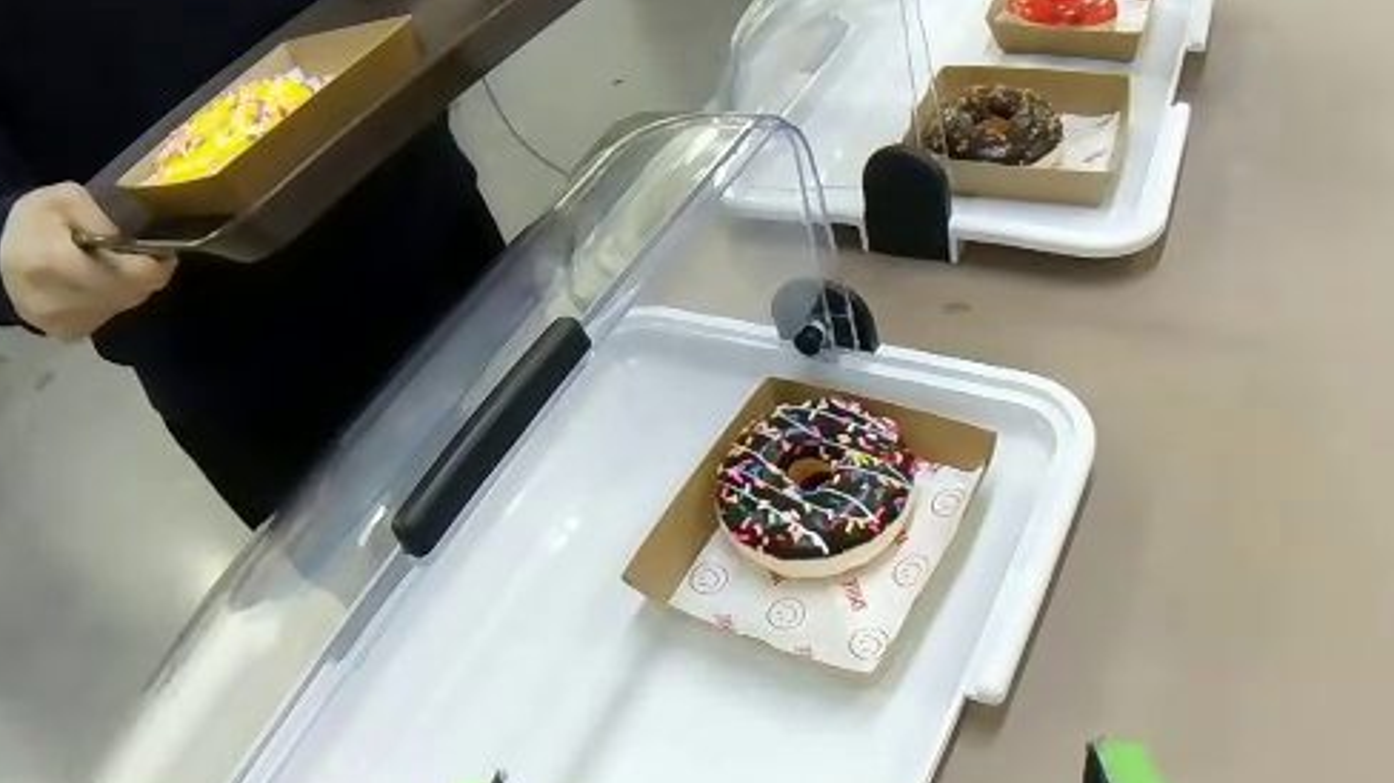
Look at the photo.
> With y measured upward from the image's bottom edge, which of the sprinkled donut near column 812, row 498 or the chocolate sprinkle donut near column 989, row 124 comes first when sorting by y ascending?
the sprinkled donut
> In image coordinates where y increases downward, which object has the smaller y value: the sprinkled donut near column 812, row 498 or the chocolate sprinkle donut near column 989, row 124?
the chocolate sprinkle donut
